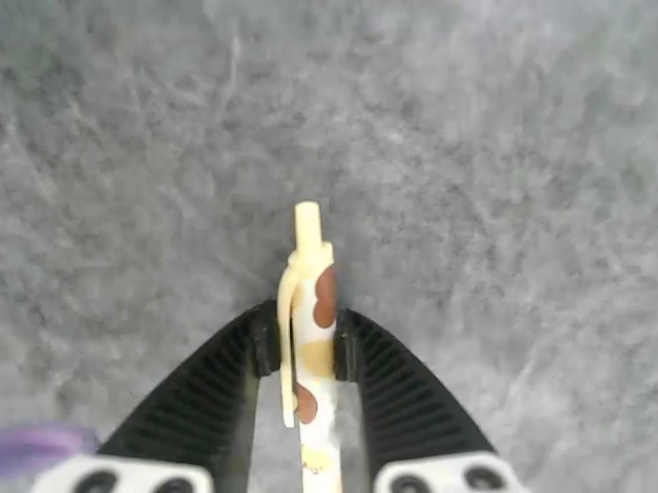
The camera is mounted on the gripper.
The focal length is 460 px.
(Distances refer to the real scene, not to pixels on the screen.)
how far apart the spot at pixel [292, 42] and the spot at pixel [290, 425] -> 0.103 meters
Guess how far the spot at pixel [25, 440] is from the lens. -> 0.139 meters
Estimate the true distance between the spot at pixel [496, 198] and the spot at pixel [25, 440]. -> 0.152 meters
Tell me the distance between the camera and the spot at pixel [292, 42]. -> 0.096 meters
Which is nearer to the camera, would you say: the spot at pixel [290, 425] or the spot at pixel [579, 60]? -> the spot at pixel [579, 60]
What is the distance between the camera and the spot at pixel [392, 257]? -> 0.116 meters
